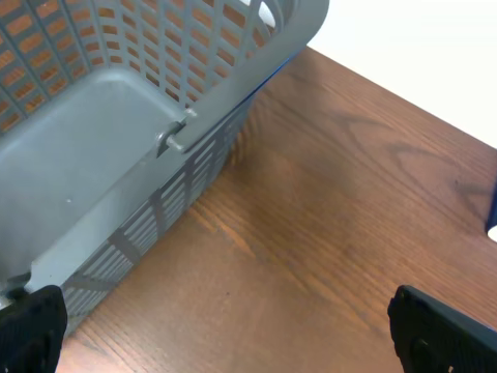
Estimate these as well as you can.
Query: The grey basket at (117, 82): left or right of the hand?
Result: Going by the photo, left.
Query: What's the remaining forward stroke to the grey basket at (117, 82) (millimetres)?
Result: Something like 417 millimetres.
